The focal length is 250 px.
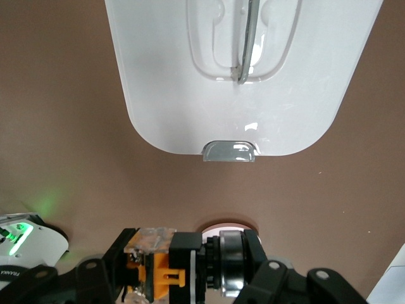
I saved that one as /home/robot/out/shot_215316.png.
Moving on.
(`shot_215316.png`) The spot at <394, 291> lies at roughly 87.5 cm from the camera.
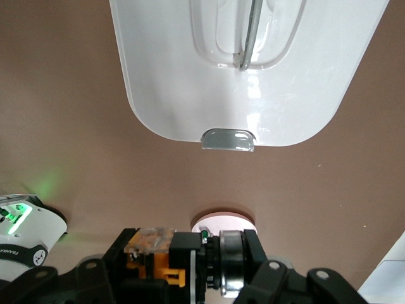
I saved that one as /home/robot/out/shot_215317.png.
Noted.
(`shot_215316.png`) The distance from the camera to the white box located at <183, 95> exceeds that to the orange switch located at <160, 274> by 13.8 cm.
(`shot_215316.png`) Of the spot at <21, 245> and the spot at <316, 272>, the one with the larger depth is the spot at <21, 245>.
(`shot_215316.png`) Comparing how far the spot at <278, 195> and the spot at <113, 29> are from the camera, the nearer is the spot at <113, 29>.
